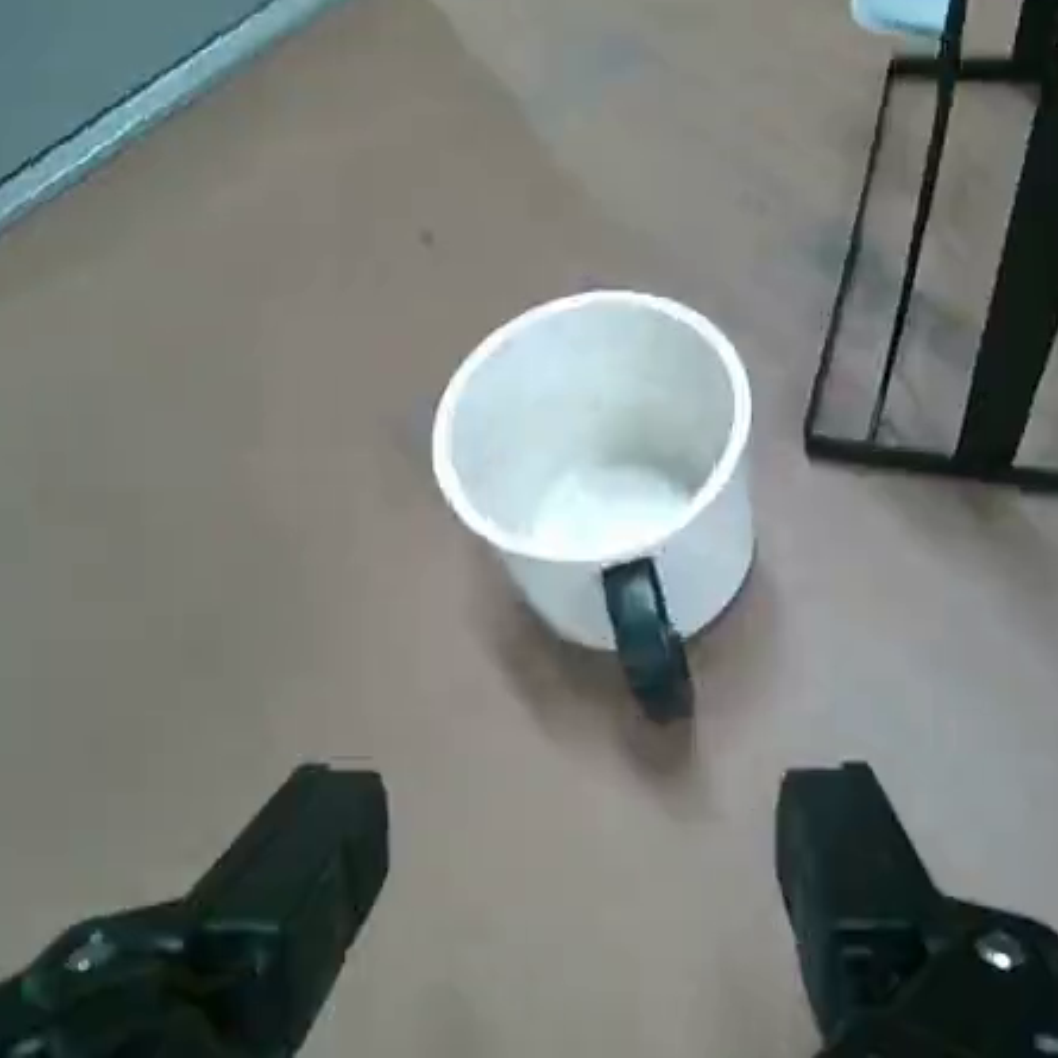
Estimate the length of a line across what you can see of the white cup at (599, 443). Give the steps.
Real size ≈ 11.5 cm
Edges: (492, 336), (740, 585)
Apparent size = √((740 − 492)² + (585 − 336)²) = 351 px
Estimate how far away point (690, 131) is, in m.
0.458
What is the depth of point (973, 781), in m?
0.285
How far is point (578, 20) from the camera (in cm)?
52.1
